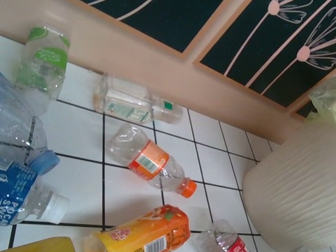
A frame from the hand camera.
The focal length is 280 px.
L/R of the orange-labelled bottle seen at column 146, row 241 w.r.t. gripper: left
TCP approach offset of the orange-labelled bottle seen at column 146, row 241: 18 cm
